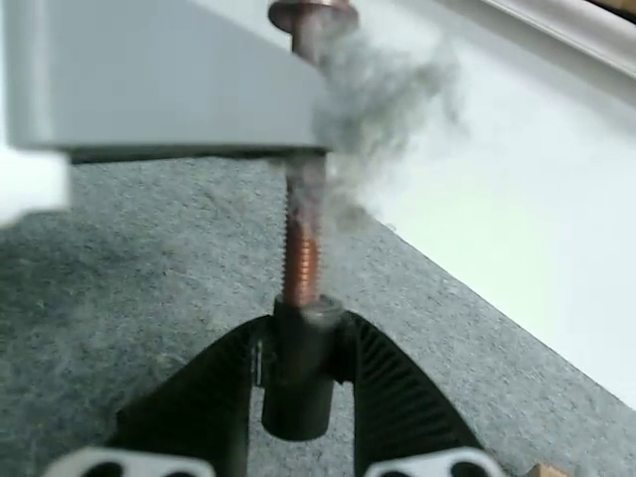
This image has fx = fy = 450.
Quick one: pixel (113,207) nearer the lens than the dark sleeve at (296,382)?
No

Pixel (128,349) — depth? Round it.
About 24 cm from the camera.

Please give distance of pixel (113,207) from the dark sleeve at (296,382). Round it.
They're about 25 cm apart.

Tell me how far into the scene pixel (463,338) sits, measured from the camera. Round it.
I'd estimate 39 cm.

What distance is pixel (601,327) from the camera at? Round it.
The camera is 41 cm from pixel (601,327).

